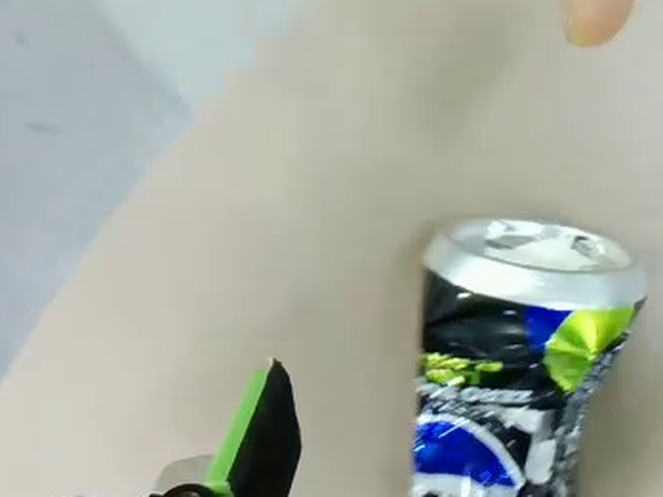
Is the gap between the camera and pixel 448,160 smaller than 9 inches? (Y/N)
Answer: Y
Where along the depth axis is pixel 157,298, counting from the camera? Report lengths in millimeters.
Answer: 205 millimeters
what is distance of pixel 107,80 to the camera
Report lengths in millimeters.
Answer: 1189 millimeters
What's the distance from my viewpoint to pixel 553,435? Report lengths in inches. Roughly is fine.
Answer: 6 inches
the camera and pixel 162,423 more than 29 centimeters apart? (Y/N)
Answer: N
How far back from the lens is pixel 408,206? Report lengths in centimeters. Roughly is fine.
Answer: 18 centimeters
